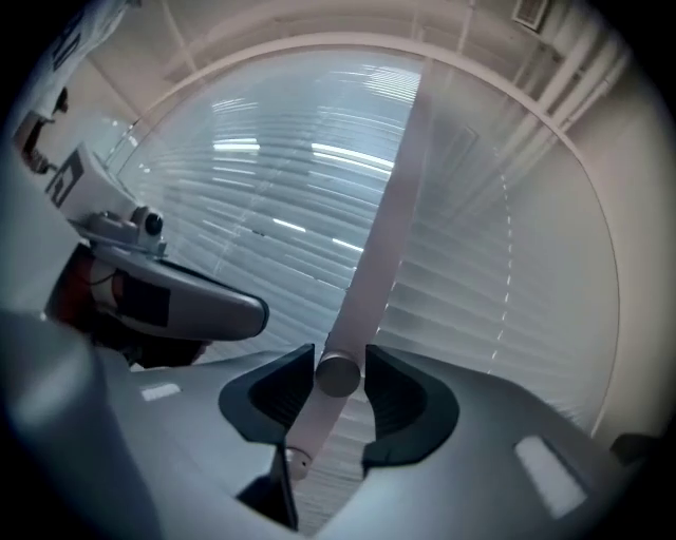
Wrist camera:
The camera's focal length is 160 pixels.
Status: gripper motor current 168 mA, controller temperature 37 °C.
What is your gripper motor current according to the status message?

My gripper motor current is 168 mA.

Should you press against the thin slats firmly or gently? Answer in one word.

Gently

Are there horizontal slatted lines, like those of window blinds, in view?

Yes, horizontal slatted lines like those of window blinds are in view.

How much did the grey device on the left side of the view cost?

I can't tell from the photo how much that grey device cost.

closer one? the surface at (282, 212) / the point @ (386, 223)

The point @ (386, 223)

